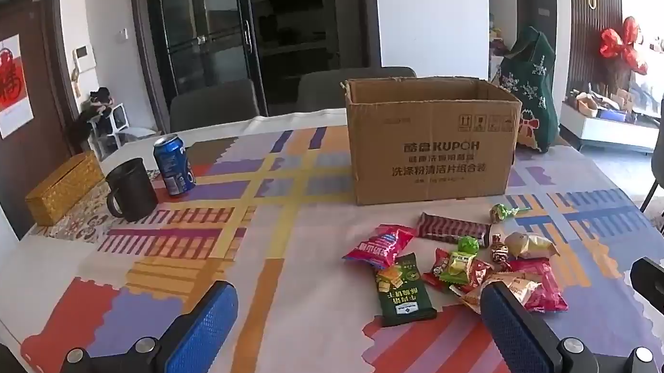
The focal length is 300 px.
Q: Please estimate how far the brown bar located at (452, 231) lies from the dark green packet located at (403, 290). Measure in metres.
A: 0.111 m
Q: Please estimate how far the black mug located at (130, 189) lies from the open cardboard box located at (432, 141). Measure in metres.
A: 0.503 m
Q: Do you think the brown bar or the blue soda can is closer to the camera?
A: the brown bar
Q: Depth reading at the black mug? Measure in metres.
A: 0.407 m
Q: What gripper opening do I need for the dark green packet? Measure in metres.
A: 0.046 m
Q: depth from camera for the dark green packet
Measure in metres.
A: 0.276 m
